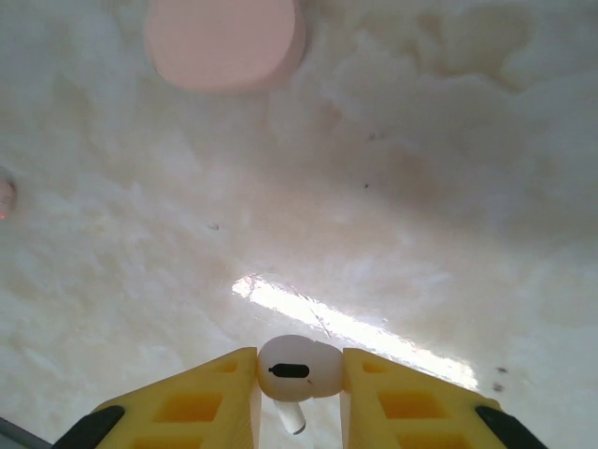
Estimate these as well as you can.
| closer to camera (the spot at pixel (164, 436) vs the earbud at (297, 368)) | the spot at pixel (164, 436) |
| the spot at pixel (33, 427) camera distance | 232mm |
| the spot at pixel (590, 329) compared to the spot at pixel (5, 270), nearer | the spot at pixel (590, 329) |
| true distance the earbud at (297, 368) to the spot at pixel (164, 436) | 32mm |
| distance from camera to the spot at pixel (579, 377) | 146mm |
| the spot at pixel (33, 427) to the spot at pixel (454, 206) dist | 281mm |
| measured depth of the spot at pixel (454, 206) | 145mm |
| est. distance the spot at pixel (579, 377) to the spot at pixel (5, 270) | 293mm |
